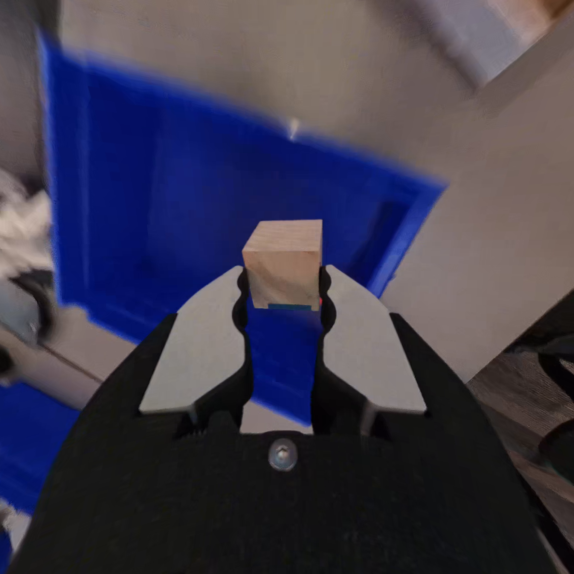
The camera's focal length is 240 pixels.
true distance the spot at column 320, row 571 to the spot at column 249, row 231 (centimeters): 26.9
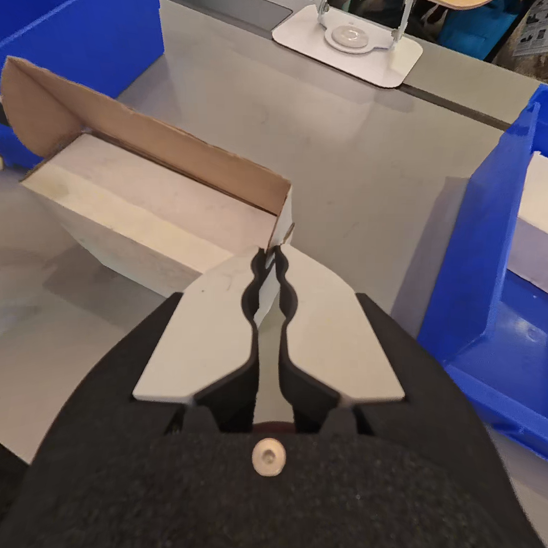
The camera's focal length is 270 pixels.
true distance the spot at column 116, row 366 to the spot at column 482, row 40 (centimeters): 241.9
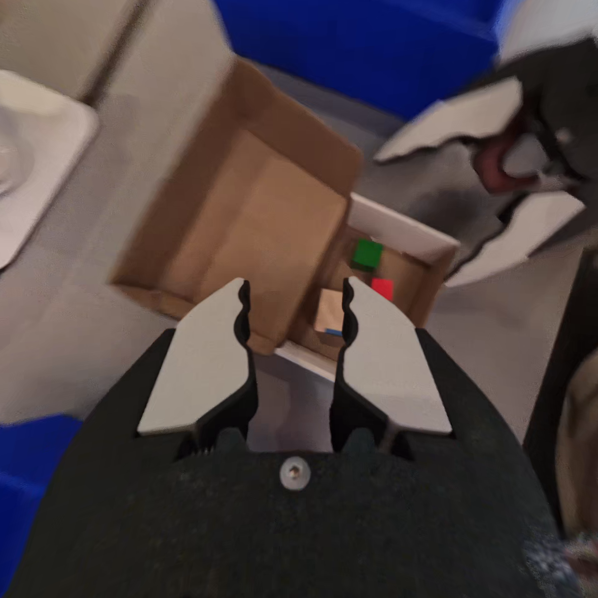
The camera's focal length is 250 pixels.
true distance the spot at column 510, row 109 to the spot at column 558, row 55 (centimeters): 2.9
